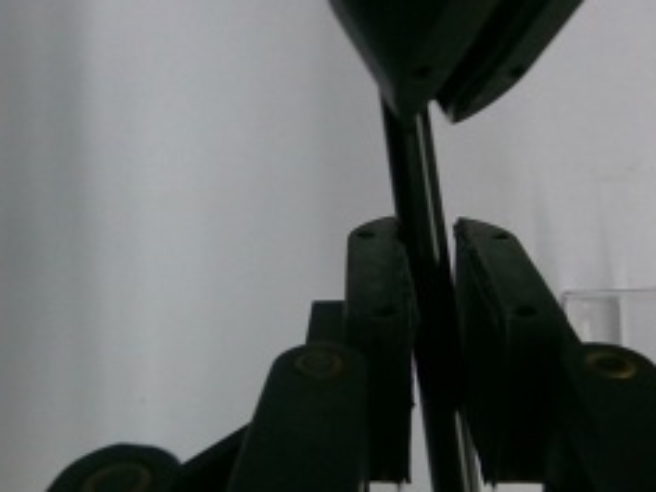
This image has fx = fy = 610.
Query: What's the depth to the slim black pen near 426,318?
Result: Estimated at 0.085 m.
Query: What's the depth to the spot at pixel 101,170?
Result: Estimated at 0.173 m.
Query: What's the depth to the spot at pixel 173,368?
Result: Estimated at 0.181 m.
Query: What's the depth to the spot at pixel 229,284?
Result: Estimated at 0.193 m.
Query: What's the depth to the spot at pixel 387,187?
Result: Estimated at 0.236 m.
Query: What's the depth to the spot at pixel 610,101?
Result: Estimated at 0.347 m.
